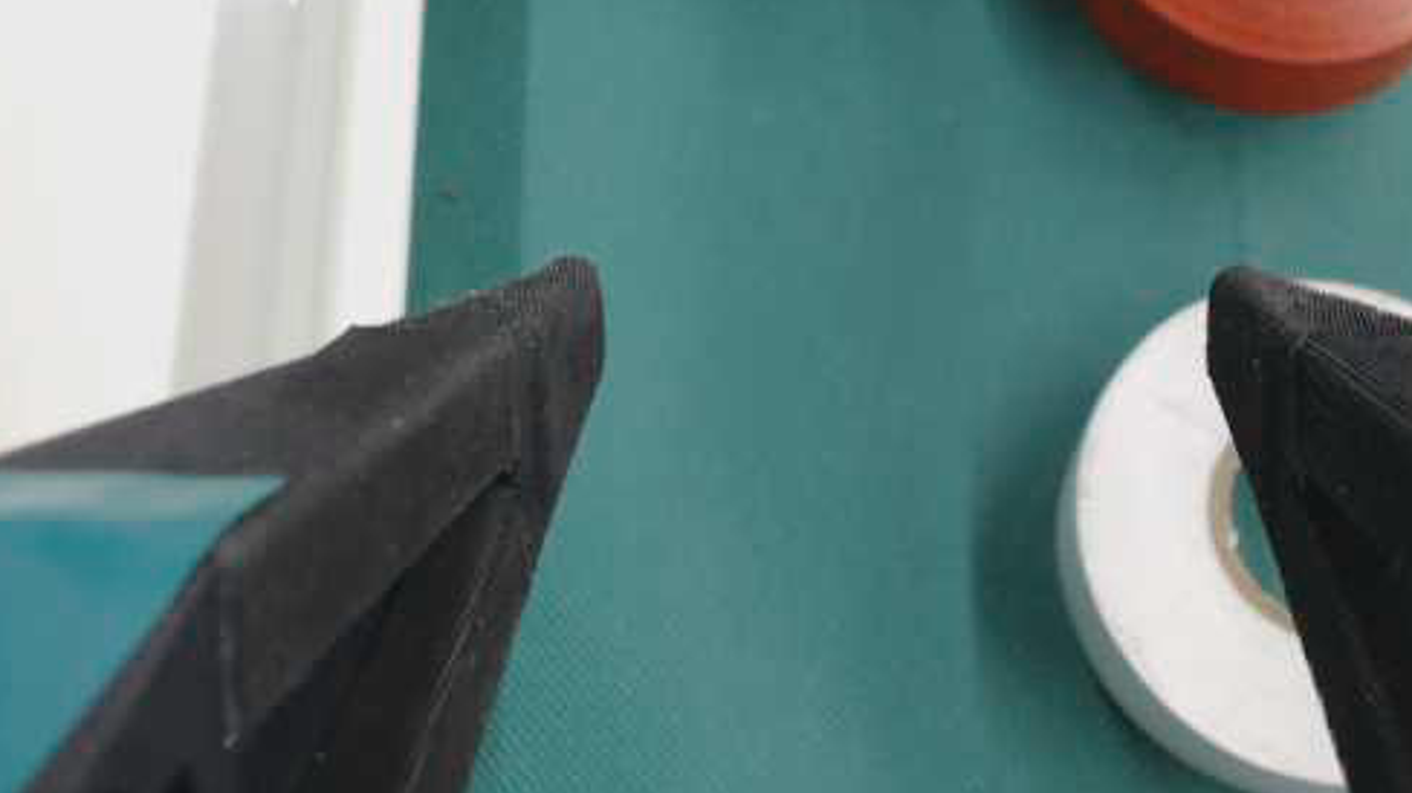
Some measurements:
Query: Is the white roll at (1190, 646)'s width bigger than 6 centimeters? Reply YES or NO.
Result: NO
Query: From where this photo was taken, how far away is the white roll at (1190, 646), in cm? Reply in plain English.
Result: About 26.0 centimeters from the camera.
Query: What length does the white roll at (1190, 646) have, in cm? Reply in plain English.
Result: It comes to about 6.0 centimeters.
